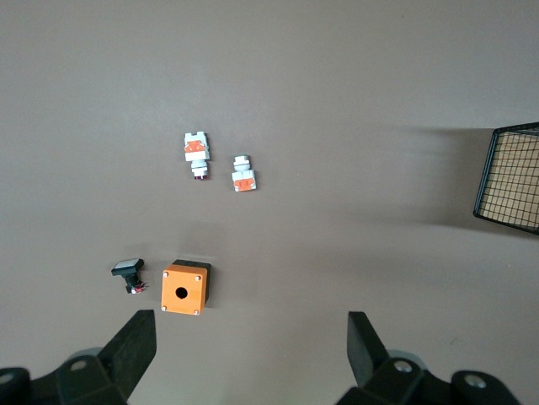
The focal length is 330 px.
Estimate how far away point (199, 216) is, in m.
0.619
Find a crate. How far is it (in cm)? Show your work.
Pixel: (508, 196)
Endpoints: (506, 127), (506, 224)
Span in pixels = 224 - 127 = 97 px
Real span ≈ 16.5 cm
Depth = focal length · real span / span in pixels = 330 · 16.5 / 97 = 56.1 cm
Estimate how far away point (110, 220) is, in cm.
62.9
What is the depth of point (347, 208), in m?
0.602
